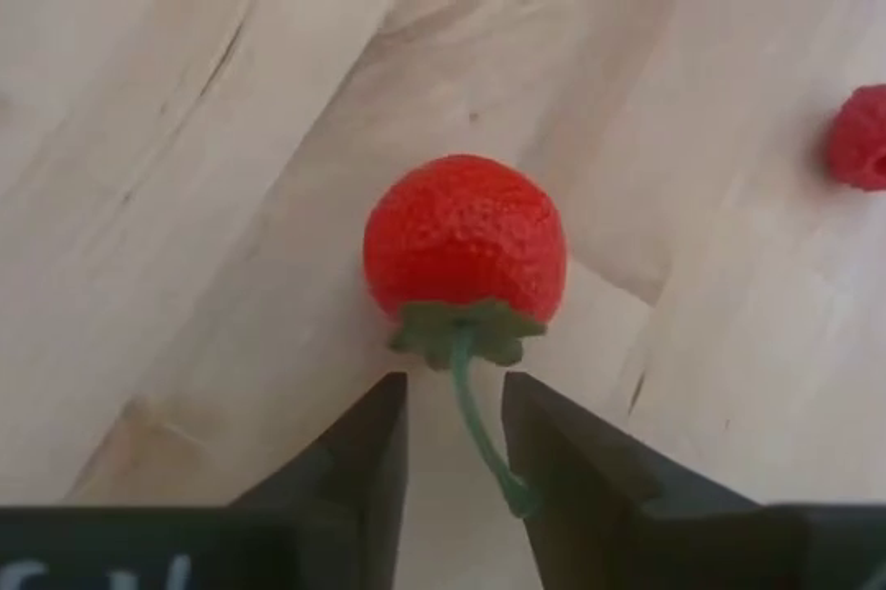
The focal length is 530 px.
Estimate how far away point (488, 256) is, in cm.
9.0
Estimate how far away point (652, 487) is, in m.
0.061
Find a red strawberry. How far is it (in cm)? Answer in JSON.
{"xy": [465, 238], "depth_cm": 9.0}
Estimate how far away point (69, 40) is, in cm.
11.8
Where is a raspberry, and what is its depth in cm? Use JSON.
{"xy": [883, 135], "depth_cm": 12.5}
